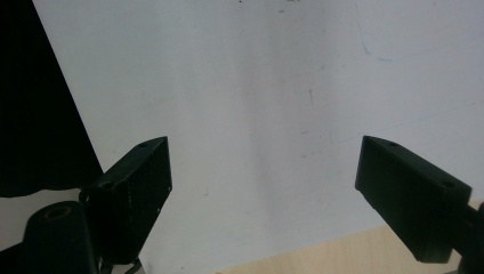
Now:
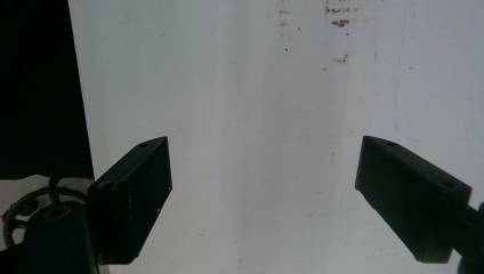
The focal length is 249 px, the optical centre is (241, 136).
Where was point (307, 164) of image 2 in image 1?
[288, 107]
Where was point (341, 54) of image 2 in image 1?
out of view
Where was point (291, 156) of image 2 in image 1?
[271, 103]
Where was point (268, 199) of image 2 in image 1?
[260, 148]
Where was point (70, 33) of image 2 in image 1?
[46, 38]
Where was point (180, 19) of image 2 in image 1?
out of view
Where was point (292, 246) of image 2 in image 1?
[294, 188]
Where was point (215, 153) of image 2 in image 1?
[199, 115]
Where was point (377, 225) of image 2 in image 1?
hidden
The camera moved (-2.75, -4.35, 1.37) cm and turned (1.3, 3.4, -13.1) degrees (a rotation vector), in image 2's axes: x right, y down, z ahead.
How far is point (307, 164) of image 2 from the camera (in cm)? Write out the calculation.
Same point in image 1: (288, 107)
Lens distortion: small
Without the rotation = (288, 107) rotated by (-1.3, -3.4, 13.1) degrees = (278, 123)
Disparity in y = 123 - 164 = -41 px
Pixels from centre = 123 - 136 = -13 px
Depth = (focal length · move down - pixels from centre · move ahead) / disparity = (249 · (-4.35) - (-13) · 1.37) / (-41) = (-1083.15 - (-17.81)) / (-41) = -1065.34 / (-41) = 26.0 cm
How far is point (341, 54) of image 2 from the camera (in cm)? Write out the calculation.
Same point in image 1: out of view, so can't triangulate
Estimated depth ≈ 23.3 cm
